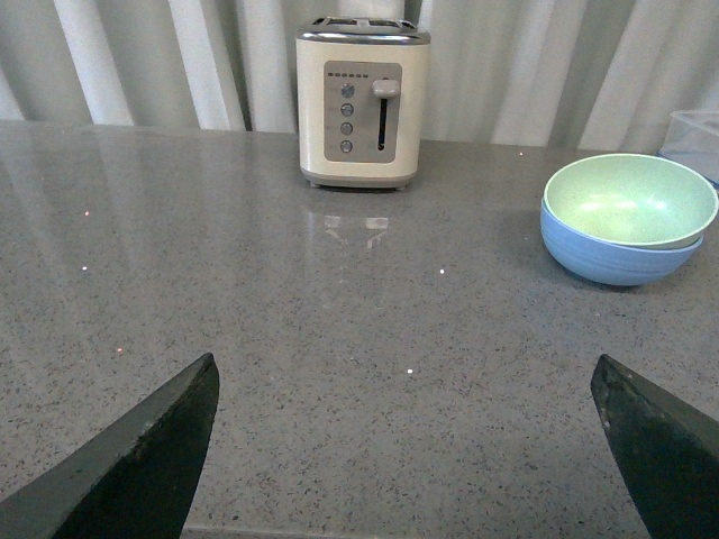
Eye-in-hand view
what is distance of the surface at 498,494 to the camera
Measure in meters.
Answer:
0.232 m
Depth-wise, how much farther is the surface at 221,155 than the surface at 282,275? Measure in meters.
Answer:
0.288 m
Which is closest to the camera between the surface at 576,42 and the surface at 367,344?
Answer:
The surface at 367,344
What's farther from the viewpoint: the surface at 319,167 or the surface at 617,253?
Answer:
The surface at 319,167
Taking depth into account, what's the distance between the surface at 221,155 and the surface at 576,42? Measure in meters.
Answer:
0.579 m
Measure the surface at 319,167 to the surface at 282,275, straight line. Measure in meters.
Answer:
0.190 m
